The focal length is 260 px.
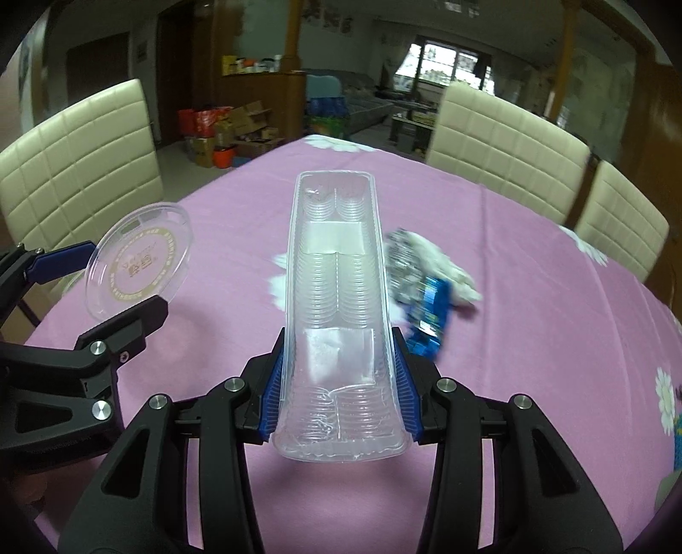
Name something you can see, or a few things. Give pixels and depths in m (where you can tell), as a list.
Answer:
- long clear plastic tray (337, 298)
- crumpled white tissue (448, 266): 0.204 m
- blue snack wrapper (429, 315): 0.173 m

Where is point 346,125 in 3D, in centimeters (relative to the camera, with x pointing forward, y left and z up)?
(243.5, -7.1, 154.1)

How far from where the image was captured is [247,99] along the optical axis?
1.886 metres

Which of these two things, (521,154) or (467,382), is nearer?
(467,382)

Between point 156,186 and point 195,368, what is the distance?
53.5 centimetres

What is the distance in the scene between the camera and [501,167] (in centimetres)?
49.2

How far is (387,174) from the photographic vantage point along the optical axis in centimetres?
40.7

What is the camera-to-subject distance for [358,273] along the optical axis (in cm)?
14.6

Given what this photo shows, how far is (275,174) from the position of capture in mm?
368

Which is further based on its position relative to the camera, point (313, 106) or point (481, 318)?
point (313, 106)

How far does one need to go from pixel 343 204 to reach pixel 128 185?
21.32 inches

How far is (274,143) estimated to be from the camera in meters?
1.996

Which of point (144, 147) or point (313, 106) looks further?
point (313, 106)

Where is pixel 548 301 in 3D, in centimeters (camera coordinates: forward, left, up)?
(23.9, -24.7, -3.4)

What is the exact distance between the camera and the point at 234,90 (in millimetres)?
1860

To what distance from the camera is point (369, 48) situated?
12.967 feet

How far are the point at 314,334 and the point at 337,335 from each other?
0.036ft

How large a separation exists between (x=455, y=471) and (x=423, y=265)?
6.91 inches
